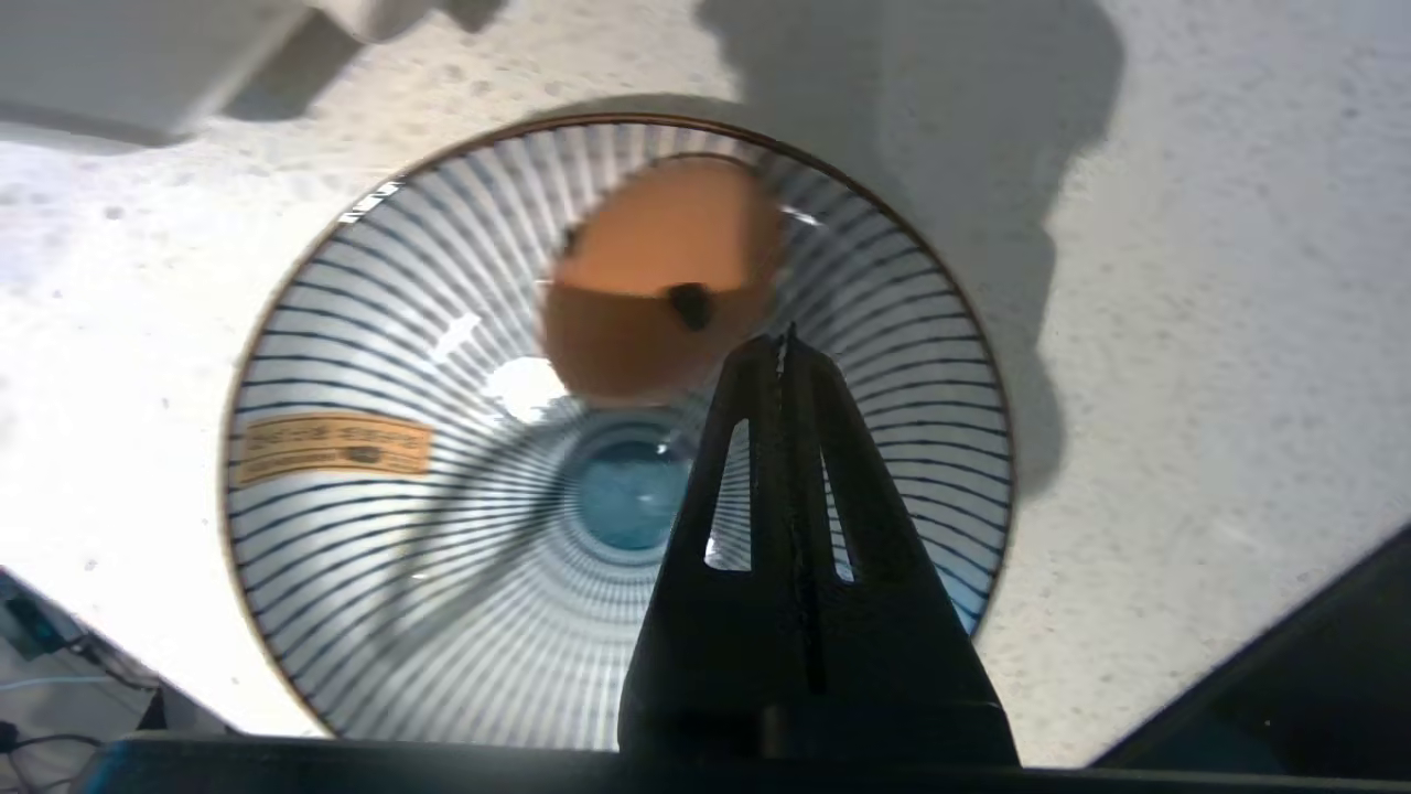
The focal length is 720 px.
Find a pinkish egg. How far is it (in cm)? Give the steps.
Pixel: (661, 277)
Edges: (561, 380), (764, 182)
Span in the image = √((764 - 561)² + (380 - 182)²) = 284 px
Physical span ≈ 6.8 cm
Depth = focal length · physical span / span in the image = 720 · 6.8 / 284 = 17.2 cm
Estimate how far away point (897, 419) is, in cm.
18.6
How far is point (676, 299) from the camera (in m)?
0.16
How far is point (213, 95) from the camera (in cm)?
13.6
